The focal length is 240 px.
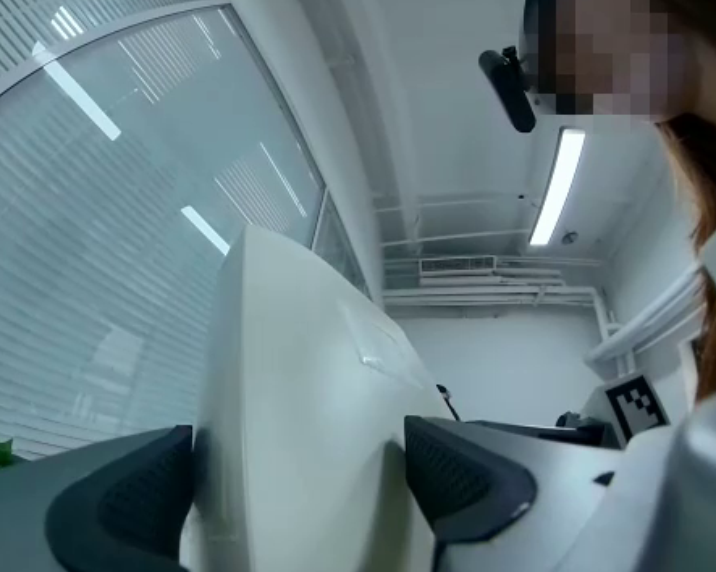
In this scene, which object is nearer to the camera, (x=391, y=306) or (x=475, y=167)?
(x=475, y=167)

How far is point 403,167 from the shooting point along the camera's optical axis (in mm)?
2335

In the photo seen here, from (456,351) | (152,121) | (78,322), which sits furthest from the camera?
(456,351)

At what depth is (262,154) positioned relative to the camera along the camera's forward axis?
834mm

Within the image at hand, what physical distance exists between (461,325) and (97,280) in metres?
3.583

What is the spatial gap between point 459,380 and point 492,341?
0.673 meters

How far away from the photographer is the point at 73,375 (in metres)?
0.223

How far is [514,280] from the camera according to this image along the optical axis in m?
2.835

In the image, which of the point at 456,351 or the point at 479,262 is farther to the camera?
the point at 456,351

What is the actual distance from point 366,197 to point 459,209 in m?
1.080

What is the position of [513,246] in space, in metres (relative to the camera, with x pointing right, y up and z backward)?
(1.994, 0.507, -3.020)

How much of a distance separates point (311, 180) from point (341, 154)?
0.682m

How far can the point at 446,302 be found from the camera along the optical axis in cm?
313.8

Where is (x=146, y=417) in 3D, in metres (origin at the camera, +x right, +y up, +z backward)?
(-0.438, -0.288, -0.352)

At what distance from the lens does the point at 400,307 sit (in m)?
3.584

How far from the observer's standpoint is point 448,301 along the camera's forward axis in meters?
3.093

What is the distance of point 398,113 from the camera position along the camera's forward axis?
1.894 m

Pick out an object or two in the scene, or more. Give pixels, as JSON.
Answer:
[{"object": "board", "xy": [296, 446]}]
